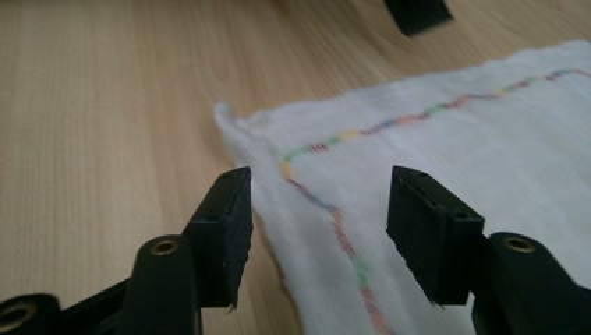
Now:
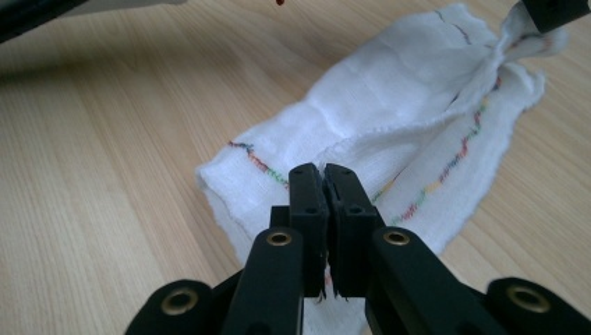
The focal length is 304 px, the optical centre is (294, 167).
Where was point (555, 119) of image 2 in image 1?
out of view
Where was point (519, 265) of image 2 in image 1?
out of view
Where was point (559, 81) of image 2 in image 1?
out of view
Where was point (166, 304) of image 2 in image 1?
on the gripper
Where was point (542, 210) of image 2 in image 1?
out of view
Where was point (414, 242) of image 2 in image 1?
on the gripper
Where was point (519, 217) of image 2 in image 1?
out of view
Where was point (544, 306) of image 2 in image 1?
on the gripper
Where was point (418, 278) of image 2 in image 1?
on the gripper
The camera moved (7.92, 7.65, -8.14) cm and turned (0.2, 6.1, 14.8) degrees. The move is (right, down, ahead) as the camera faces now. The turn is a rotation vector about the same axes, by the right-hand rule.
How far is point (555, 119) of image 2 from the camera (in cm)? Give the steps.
In image 1: out of view, so can't triangulate
Estimated depth: about 23.6 cm
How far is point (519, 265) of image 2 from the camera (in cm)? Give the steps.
In image 1: out of view, so can't triangulate
Estimated depth: about 17.3 cm
